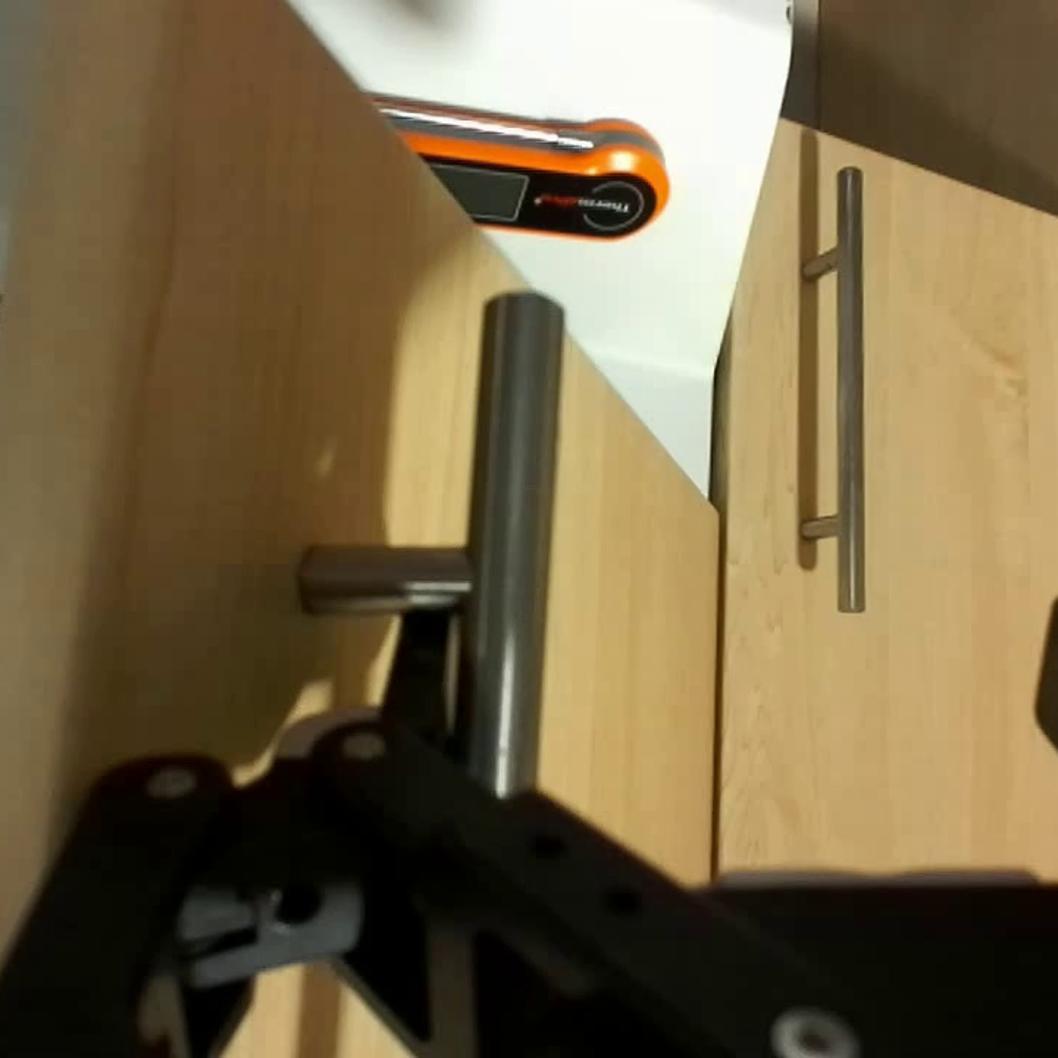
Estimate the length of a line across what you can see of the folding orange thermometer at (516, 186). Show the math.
Real span ≈ 3.7 cm
Endpoints: (512, 229), (523, 119)
Apparent span = √((523 - 512)² + (229 - 119)²) = 111 px
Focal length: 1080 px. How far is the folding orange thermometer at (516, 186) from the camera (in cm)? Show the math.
Distance from the camera = focal length × real span / apparent span = 1080 × 3.7 / 111 = 36.0 cm
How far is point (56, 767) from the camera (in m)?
0.108
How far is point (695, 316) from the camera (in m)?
0.462
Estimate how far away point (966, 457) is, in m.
0.554
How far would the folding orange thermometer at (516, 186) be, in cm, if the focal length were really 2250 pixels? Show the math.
Distance from the camera = focal length × real span / apparent span = 2250 × 3.7 / 111 = 75.0 cm
